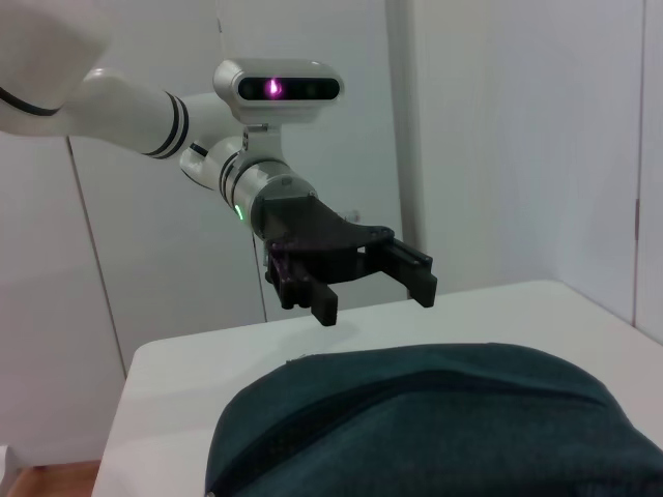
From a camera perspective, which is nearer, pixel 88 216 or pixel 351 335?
pixel 351 335

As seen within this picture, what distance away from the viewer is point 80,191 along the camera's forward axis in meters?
1.40

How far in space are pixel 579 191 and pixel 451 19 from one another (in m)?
0.45

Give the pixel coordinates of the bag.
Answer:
(436, 425)

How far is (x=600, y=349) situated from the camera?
70.6cm

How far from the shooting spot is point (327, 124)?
1379mm

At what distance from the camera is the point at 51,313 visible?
148.2 centimetres

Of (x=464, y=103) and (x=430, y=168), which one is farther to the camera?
(x=430, y=168)

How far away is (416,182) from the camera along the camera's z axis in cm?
140.6

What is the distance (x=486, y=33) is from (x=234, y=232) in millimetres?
737

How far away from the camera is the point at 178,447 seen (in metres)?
0.60

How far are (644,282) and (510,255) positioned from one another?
32.6 cm

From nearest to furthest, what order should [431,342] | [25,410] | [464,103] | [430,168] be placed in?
[431,342] < [464,103] < [430,168] < [25,410]

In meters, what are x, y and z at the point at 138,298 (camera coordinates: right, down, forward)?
(-0.474, 0.113, 1.490)

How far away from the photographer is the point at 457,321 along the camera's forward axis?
2.662 feet

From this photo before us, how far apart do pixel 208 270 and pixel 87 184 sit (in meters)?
0.33

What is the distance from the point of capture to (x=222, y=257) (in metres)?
1.48

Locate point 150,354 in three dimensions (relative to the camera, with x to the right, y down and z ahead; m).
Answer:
(-0.236, 0.130, 0.792)
